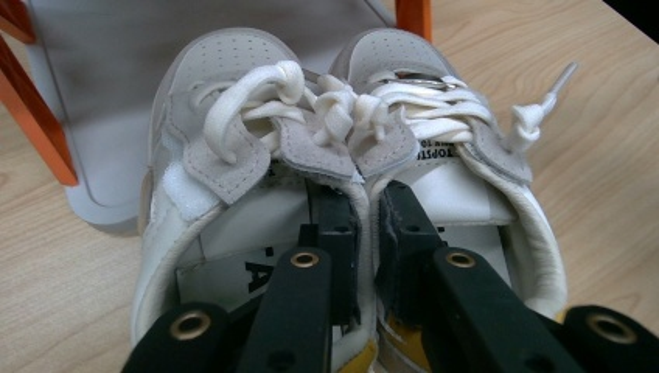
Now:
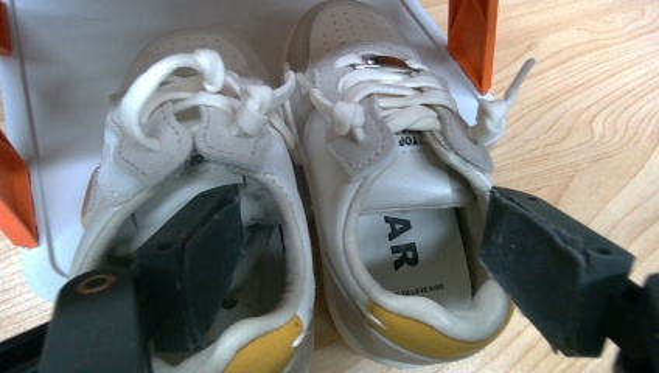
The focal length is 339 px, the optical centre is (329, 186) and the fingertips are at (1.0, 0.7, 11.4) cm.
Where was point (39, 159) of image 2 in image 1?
[69, 122]
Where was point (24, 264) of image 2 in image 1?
[68, 199]
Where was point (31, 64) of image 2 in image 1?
[53, 51]
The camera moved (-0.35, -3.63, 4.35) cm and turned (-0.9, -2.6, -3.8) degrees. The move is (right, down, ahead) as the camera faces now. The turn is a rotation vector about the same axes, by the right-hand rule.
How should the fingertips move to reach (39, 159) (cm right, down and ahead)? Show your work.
Match in image 1: (69, 122)
Lens distortion: small
With the camera's turn undone = (69, 122) rotated by (0.9, 2.6, 3.8) degrees = (97, 103)
Disparity in x = 97 - 39 = 58 px
Pixels from centre = 97 - 329 = -232 px
Depth = (focal length × move right - pixels from centre × move ahead) / disparity = (339 × (-0.35) - (-232) × 4.35) / 58 = (-118.65 - (-1009.2)) / 58 = 890.55 / 58 = 15.4 cm
Right of the camera ≈ -13.4 cm
Down from the camera ≈ -1.3 cm
Offset = (right, down, depth) - fingertips = (-13.4, -1.3, 15.4) - (1.0, 0.7, 11.4) = (-14.4, -2.0, 4.0) cm
Between the fingers? no
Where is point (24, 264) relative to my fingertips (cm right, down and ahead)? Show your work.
Match in image 1: (68, 199)
Lens distortion: small
With the camera's turn undone = (68, 199) rotated by (0.9, 2.6, 3.8) degrees = (92, 177)
Disparity in y = 177 - 264 = -87 px
Pixels from centre = 177 - 186 = -9 px
Depth = (focal length × move down - pixels from centre × move ahead) / disparity = (339 × (-3.63) - (-9) × 4.35) / (-87) = (-1230.57 - (-39.15)) / (-87) = -1191.42 / (-87) = 13.7 cm
Right of the camera ≈ -12.5 cm
Down from the camera ≈ 3.2 cm
Offset = (right, down, depth) - fingertips = (-12.5, 3.2, 13.7) - (1.0, 0.7, 11.4) = (-13.5, 2.5, 2.3) cm
Between the fingers? no
